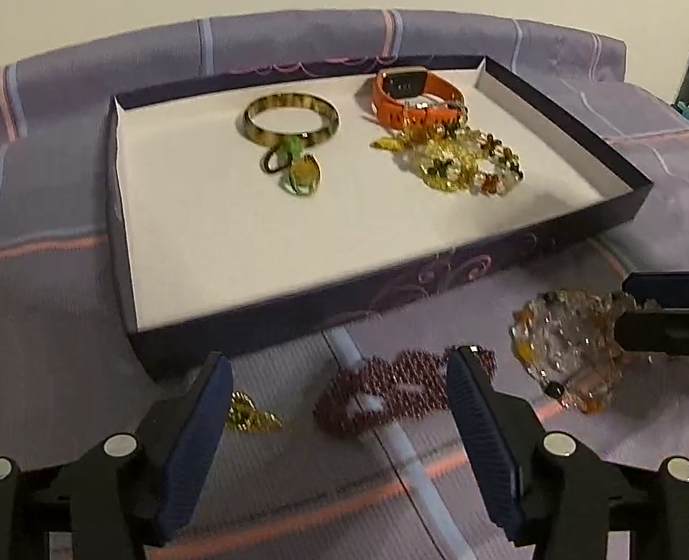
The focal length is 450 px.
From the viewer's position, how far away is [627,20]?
1.596ft

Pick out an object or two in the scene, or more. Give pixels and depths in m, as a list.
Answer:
- tray [609, 218]: 0.228 m

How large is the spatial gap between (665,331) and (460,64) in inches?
10.80

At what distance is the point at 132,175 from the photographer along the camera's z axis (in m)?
0.228

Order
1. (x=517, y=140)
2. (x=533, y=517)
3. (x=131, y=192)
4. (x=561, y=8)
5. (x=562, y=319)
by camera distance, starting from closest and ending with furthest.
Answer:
(x=533, y=517) < (x=562, y=319) < (x=131, y=192) < (x=517, y=140) < (x=561, y=8)

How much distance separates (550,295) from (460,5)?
0.350m

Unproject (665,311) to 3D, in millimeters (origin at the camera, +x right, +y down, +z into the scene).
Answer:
(134, 16, 150)

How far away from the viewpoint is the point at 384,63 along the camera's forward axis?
30.2cm

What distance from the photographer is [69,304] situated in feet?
0.551

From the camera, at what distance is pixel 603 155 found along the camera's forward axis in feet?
0.856

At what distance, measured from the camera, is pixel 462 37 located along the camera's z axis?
1.284 feet

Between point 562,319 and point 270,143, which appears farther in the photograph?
point 270,143

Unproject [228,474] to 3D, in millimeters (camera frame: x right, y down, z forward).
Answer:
(-38, 66, 135)

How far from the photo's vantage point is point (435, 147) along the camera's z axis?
254 mm

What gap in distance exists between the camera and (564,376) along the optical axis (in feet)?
0.564

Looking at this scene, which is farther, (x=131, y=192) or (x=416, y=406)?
(x=131, y=192)

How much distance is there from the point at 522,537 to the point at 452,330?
123mm

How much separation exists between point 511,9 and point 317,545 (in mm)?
526
